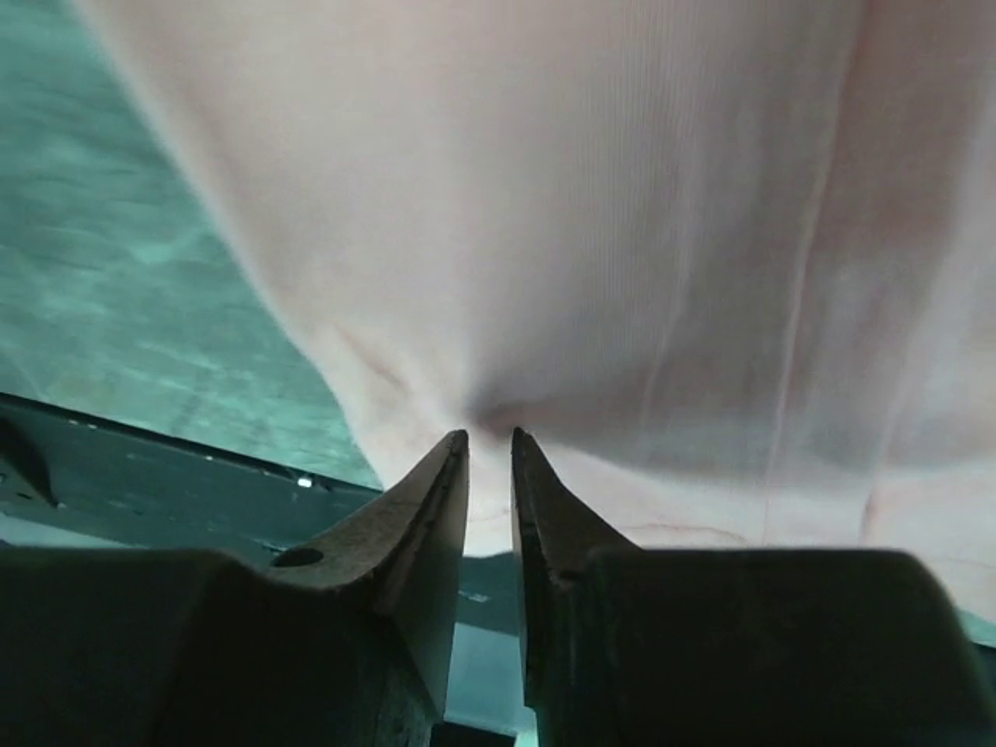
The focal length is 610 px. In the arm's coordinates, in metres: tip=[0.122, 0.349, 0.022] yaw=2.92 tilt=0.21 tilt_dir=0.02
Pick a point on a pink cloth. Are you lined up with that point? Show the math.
Pink cloth: pixel (676, 237)
Going straight down, the gripper lands at: (495, 420)
Offset right in the picture ≈ 0.032 m
Offset up in the picture ≈ 0.062 m
Picture right, in the arm's axes = (cos(yaw), sin(yaw)) = (cos(2.92), sin(2.92)) = (-0.976, 0.220)
Picture up, in the arm's axes = (-sin(yaw), cos(yaw)) = (-0.220, -0.976)
Move = offset right · picture right + offset up · picture up = 0.032 · (-0.976, 0.220) + 0.062 · (-0.220, -0.976) = (-0.045, -0.053) m
Target = tip + move = (0.122, 0.349) + (-0.045, -0.053) = (0.077, 0.296) m
Distance to move = √((-0.045)² + (-0.053)²) = 0.070 m
Lined up (within 0.02 m)? 0.070 ≥ 0.02, so no
